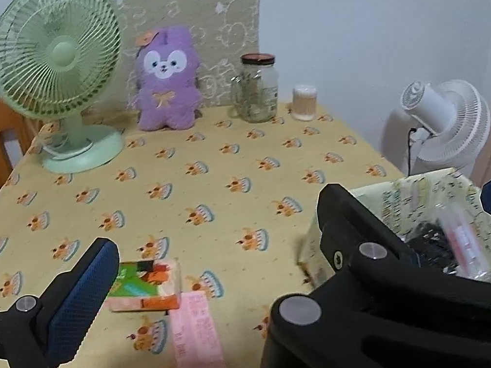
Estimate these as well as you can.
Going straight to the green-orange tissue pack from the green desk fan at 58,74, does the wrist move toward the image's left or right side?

Right.

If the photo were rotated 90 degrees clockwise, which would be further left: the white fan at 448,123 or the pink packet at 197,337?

The pink packet.

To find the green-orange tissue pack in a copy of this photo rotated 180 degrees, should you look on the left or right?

Right.

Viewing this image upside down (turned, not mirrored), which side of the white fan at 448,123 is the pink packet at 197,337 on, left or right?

Right.

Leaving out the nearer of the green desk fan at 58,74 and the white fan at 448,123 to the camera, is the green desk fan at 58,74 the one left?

No.

